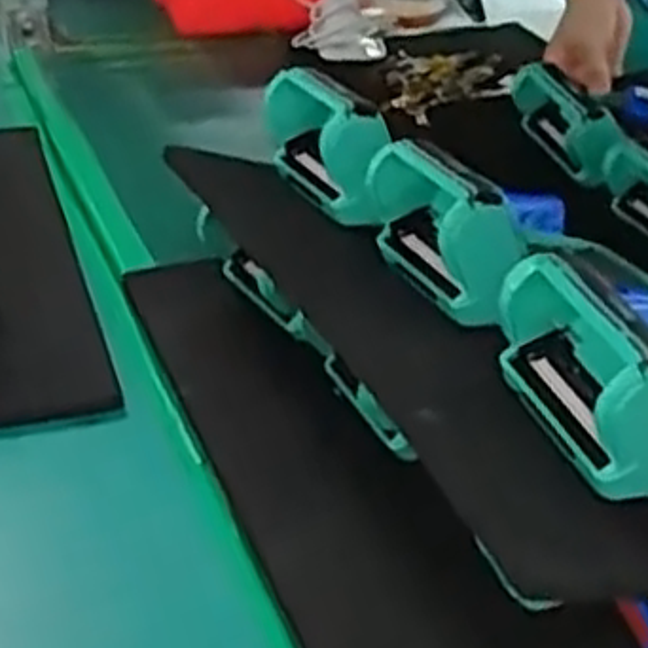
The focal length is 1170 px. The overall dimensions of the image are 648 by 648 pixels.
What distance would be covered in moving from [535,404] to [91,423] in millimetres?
246

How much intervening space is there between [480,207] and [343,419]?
0.485 ft

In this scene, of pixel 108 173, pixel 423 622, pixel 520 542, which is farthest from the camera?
pixel 108 173

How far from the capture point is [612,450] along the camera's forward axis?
1.432 ft

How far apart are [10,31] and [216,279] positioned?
1.521 feet

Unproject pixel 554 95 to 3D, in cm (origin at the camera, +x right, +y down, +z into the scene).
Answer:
(16.4, -16.2, 81.6)

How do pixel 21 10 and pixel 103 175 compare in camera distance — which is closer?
pixel 103 175

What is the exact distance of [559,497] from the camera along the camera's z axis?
17.25 inches

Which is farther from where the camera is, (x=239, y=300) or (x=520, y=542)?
(x=239, y=300)

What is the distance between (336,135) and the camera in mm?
587

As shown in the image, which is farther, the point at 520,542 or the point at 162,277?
the point at 162,277

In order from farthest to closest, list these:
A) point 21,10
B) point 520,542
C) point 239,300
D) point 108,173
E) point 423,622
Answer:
point 21,10, point 108,173, point 239,300, point 423,622, point 520,542

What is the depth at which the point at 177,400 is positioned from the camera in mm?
626

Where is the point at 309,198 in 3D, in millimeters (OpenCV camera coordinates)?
(-8, -70, 641)

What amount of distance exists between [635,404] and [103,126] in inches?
24.23

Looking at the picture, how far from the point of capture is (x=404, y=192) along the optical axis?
0.571 m

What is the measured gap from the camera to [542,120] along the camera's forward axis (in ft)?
2.782

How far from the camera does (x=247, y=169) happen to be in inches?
26.38

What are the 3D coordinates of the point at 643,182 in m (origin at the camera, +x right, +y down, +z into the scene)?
(0.212, -0.094, 0.768)

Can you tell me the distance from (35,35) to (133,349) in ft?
1.586

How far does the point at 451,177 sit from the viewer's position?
522 millimetres

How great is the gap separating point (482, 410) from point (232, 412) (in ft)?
0.597

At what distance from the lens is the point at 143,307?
684 millimetres
